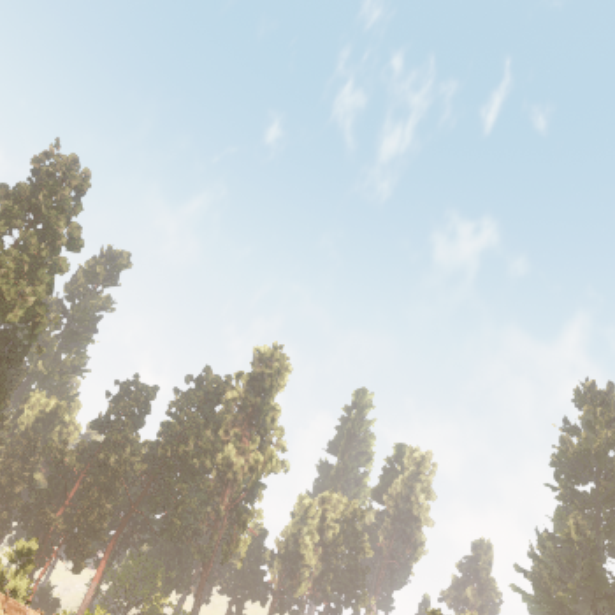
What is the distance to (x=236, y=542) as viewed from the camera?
8271 cm

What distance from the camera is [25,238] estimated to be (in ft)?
210

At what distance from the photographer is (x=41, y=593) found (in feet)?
260

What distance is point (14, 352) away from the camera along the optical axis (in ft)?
221

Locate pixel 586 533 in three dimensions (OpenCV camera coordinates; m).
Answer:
(37.04, 30.26, 91.44)

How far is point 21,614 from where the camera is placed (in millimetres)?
36819

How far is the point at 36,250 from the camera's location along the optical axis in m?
65.9

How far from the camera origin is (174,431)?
259ft

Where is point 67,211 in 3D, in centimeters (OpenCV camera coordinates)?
(-3363, -1341, 7271)

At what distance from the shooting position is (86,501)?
71132 mm

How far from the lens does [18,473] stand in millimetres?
71554

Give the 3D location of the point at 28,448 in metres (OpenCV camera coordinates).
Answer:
(-38.51, 19.18, 74.35)
